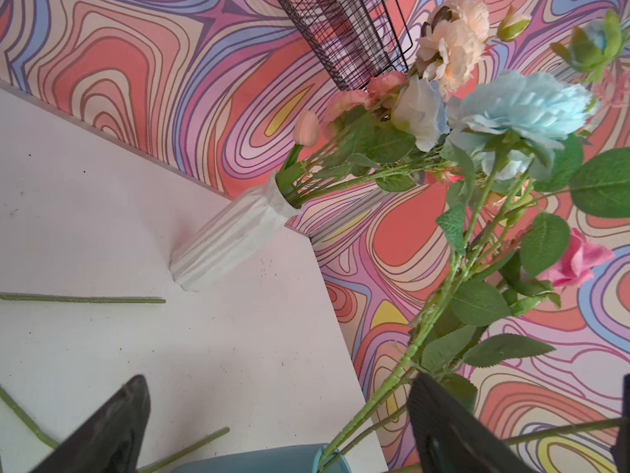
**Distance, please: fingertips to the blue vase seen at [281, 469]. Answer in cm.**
Around 21.2 cm

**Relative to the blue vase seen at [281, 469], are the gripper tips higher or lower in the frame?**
Higher

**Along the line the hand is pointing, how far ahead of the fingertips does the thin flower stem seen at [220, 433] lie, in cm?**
Around 18.7 cm

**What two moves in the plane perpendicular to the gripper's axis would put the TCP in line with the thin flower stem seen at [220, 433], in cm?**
Left: 8.3 cm / down: 34.9 cm

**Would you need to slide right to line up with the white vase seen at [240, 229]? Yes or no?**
No

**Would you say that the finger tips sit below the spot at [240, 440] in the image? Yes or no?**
No

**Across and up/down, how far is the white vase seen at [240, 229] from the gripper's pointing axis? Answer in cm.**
Left: 5.5 cm / down: 10.7 cm

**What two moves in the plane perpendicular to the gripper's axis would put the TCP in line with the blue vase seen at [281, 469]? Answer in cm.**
Right: 0.3 cm / down: 19.9 cm

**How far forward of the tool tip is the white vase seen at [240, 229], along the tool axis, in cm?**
Around 31.4 cm

